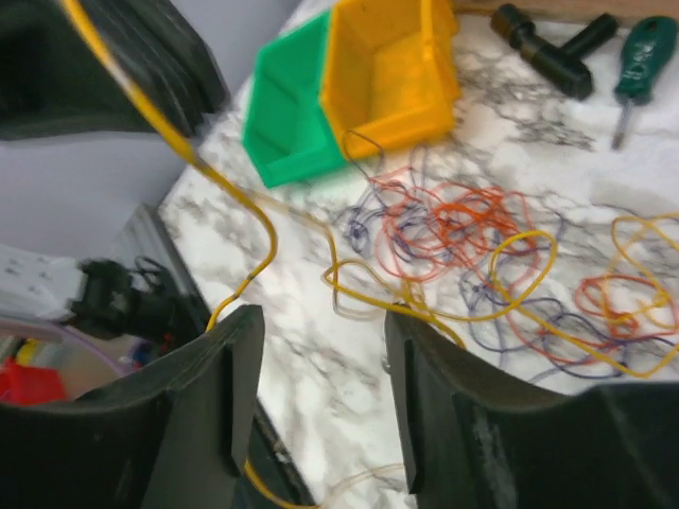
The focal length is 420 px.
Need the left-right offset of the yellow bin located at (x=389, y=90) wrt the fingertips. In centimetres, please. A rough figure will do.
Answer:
Right by 6 centimetres
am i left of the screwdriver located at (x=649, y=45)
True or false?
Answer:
True
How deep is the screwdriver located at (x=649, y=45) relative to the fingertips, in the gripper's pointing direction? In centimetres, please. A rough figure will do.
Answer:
22 centimetres
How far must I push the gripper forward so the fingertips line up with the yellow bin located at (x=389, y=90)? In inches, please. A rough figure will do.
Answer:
15 inches
